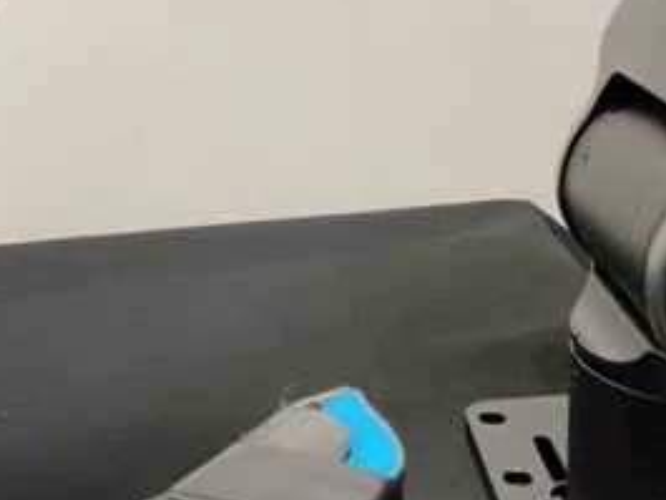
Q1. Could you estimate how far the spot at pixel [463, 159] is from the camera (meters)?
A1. 0.747

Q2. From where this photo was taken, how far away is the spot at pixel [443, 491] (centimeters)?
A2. 43.1

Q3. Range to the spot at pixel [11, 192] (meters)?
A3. 0.718

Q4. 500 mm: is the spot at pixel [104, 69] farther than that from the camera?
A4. Yes

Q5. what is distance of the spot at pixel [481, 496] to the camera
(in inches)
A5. 16.8

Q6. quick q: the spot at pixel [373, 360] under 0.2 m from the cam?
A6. No

